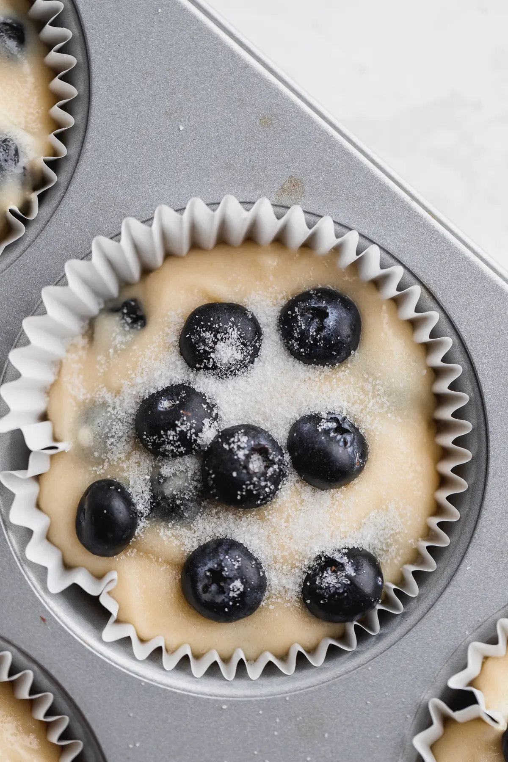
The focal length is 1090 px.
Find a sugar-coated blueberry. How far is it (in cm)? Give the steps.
Position in the image: (223, 581)
Edges: (189, 556), (259, 605)
Apparent span = sqrt((259 - 189)**2 + (605 - 556)**2) = 85 px
Physical span ~ 1.3 cm
Depth = focal length * physical span / apparent span = 1090 * 1.3 / 85 = 16.7 cm
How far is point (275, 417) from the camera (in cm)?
17.2
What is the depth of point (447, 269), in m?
0.177
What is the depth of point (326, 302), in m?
0.168
